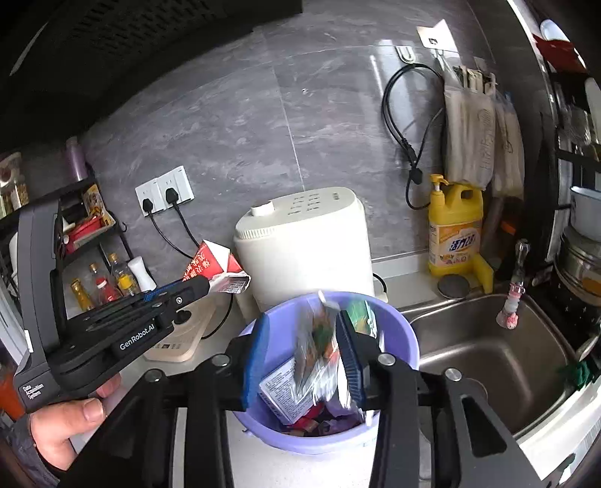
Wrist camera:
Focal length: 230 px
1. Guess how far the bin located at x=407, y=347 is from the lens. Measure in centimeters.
18.7 centimetres
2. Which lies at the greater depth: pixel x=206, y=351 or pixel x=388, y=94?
pixel x=206, y=351
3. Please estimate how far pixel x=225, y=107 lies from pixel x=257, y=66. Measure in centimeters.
12.0 centimetres
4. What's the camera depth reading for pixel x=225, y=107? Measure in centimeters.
40.7 centimetres
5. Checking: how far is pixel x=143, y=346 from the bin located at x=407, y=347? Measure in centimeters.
20.7 centimetres
